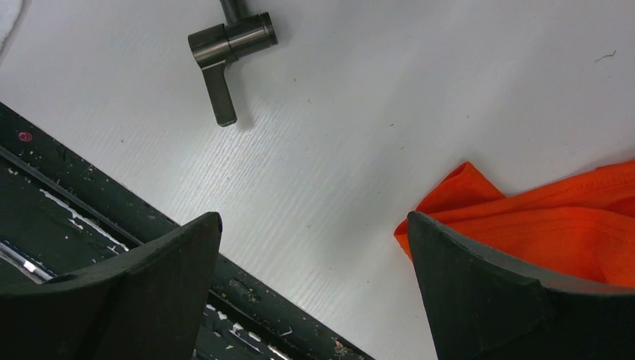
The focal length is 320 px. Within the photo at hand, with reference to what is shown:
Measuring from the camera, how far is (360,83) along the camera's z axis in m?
0.263

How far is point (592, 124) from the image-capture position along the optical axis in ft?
0.831

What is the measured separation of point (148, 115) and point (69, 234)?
0.424 ft

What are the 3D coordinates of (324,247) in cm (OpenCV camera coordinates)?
(0.7, 5.6, 27.5)

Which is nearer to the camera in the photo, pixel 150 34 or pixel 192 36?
pixel 192 36

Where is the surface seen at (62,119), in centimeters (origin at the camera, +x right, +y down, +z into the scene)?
(-22.3, -5.4, 28.2)

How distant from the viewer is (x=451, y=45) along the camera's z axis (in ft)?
0.842

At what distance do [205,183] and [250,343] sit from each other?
145mm

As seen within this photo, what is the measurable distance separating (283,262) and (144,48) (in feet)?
0.712

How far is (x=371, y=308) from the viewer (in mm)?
275

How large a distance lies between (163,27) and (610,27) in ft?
1.168

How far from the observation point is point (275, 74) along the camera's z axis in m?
0.267

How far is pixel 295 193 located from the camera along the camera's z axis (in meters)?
0.273

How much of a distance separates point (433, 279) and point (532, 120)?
8.23 inches

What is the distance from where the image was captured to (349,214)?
0.890ft

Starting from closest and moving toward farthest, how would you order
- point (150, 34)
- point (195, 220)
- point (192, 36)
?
point (195, 220) → point (192, 36) → point (150, 34)

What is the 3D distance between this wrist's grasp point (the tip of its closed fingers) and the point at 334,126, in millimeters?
134

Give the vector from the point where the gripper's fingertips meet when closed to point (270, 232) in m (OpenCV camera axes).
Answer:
(-0.037, 0.027, 0.127)

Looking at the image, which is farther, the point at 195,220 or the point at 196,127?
the point at 196,127

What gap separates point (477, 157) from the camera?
10.28 inches

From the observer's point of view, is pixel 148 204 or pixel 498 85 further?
pixel 148 204

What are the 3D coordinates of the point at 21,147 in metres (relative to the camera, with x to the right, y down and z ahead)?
(-0.268, -0.031, 0.292)

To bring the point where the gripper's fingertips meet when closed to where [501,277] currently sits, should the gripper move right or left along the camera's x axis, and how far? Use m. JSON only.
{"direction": "right", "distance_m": 0.045}

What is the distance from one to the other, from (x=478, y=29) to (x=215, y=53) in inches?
8.15

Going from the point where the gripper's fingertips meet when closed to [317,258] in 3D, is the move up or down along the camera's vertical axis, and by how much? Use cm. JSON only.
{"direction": "down", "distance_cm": 4.9}

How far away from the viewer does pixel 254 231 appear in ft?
0.911

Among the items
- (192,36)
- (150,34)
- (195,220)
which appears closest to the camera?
(195,220)
